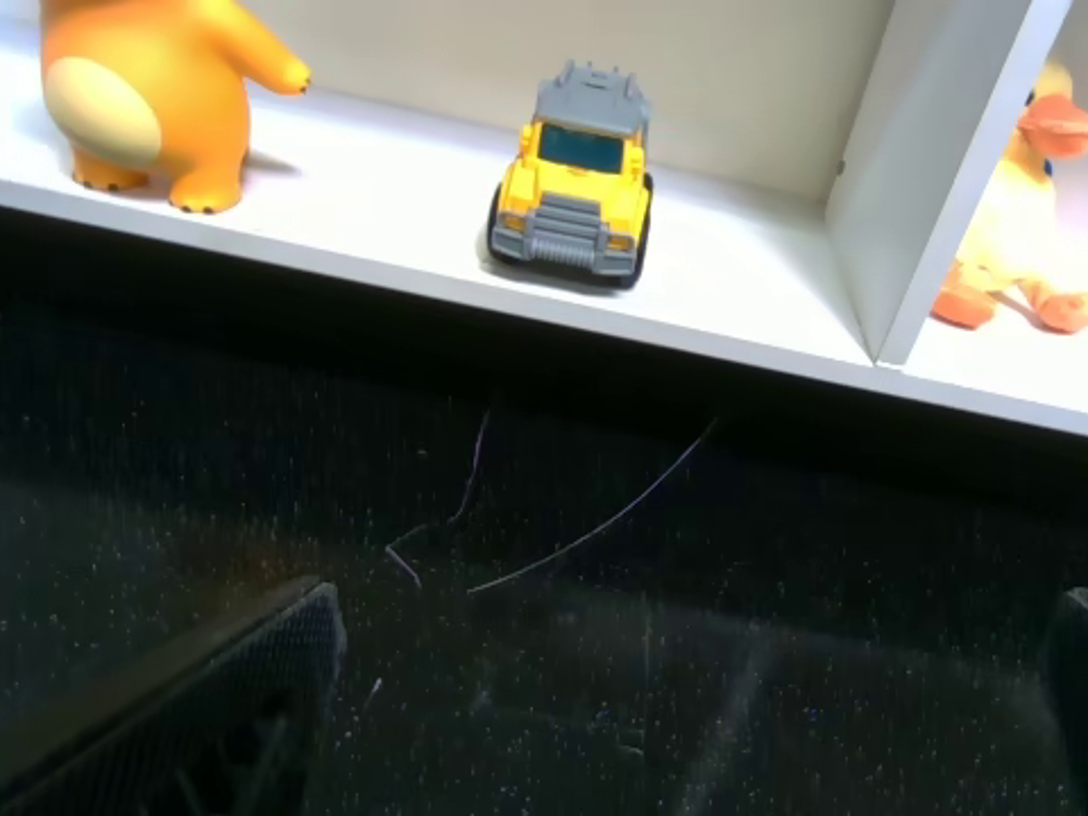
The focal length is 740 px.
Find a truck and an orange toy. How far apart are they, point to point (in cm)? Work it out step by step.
Truck: pixel (576, 191), depth ≈ 27.4 cm
Orange toy: pixel (148, 60), depth ≈ 25.0 cm
Gap in the image plane ≈ 15.0 cm
Depth gap = 27.4 - 25.0 = 2.4 cm
Distance = √(gap in the image plane² + depth gap²) = √(15.0² + 2.4²) = 15.2 cm
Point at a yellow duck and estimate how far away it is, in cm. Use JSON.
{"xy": [1005, 252], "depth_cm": 35.0}
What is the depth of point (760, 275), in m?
0.349
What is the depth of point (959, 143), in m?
0.261
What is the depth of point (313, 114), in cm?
40.7
